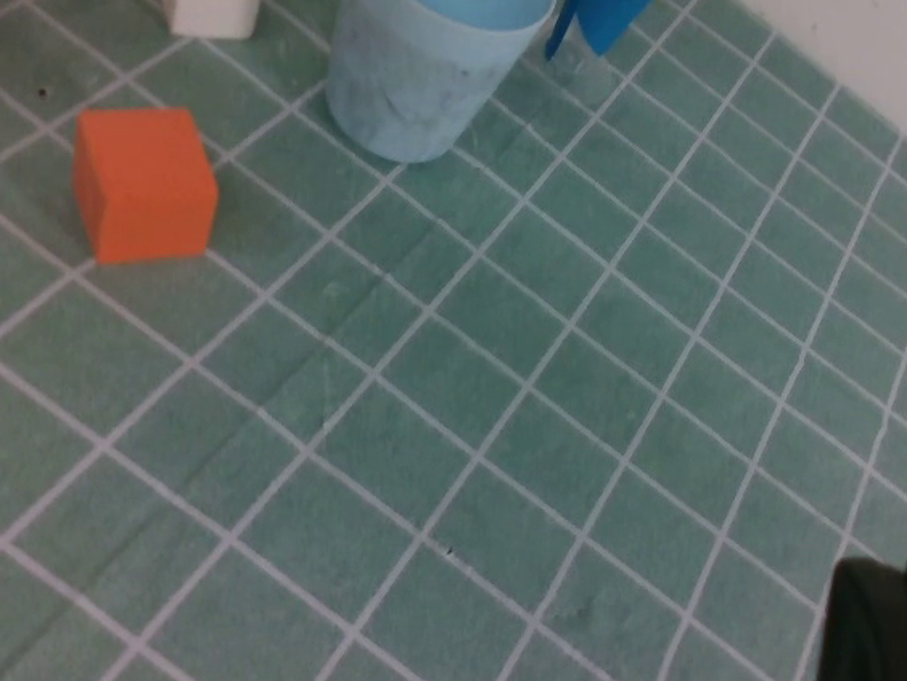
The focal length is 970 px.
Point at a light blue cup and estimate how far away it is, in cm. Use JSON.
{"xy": [430, 34], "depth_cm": 34.1}
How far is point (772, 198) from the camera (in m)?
0.507
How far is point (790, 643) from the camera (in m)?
0.373
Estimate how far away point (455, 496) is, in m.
0.344
